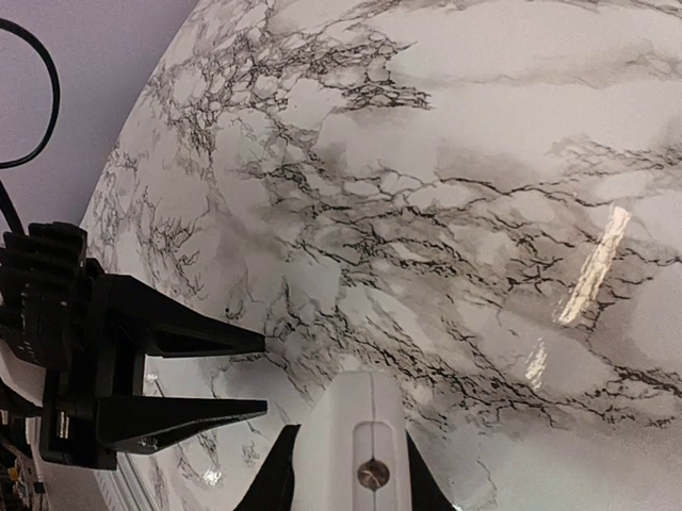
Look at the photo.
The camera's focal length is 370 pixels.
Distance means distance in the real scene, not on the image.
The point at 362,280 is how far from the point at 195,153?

approximately 0.236 metres

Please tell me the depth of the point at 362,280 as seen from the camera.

approximately 0.190 metres

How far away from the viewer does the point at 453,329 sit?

approximately 0.156 metres

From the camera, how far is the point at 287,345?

approximately 0.209 metres

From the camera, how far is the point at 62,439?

approximately 0.110 metres

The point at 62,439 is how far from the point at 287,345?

approximately 0.133 metres

